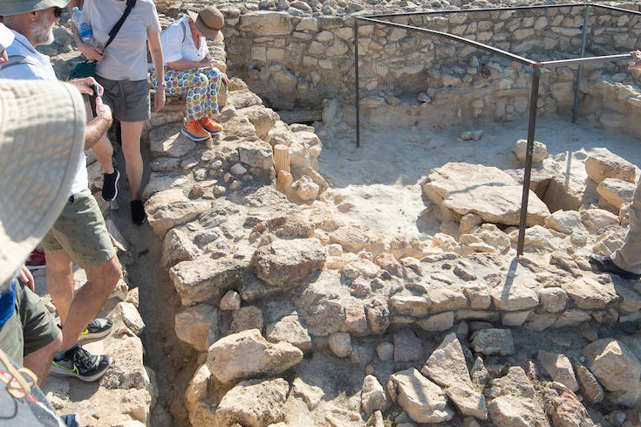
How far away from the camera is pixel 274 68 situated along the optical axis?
7671 mm

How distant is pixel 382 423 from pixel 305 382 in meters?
0.46

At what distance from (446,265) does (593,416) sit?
4.03 feet

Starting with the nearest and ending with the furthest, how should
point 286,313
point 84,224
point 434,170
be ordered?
point 84,224, point 286,313, point 434,170

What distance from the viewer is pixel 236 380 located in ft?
10.2

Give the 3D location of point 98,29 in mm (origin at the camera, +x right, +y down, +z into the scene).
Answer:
(-1570, -1304, 3901)

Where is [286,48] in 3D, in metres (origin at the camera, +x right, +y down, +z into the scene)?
(-0.47, -2.26, 7.65)

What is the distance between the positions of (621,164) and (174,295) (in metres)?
5.21

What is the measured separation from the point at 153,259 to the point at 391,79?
504 centimetres

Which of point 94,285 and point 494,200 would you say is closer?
point 94,285

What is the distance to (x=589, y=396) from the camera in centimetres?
356

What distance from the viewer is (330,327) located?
3405mm

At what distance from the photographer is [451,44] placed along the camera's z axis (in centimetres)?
831

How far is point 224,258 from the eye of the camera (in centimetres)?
365

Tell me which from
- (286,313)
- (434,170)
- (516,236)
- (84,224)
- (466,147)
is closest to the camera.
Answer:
(84,224)

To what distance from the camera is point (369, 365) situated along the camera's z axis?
3376 mm

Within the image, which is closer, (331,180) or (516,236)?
(516,236)

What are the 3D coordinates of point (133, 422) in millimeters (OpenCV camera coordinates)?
(-941, 1041, 2879)

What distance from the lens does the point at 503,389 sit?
11.0ft

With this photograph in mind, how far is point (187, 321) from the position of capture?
3.42 metres

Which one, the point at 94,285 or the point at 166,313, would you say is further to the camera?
the point at 166,313

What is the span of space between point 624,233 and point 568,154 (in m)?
2.87

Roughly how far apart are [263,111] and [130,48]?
2013 mm
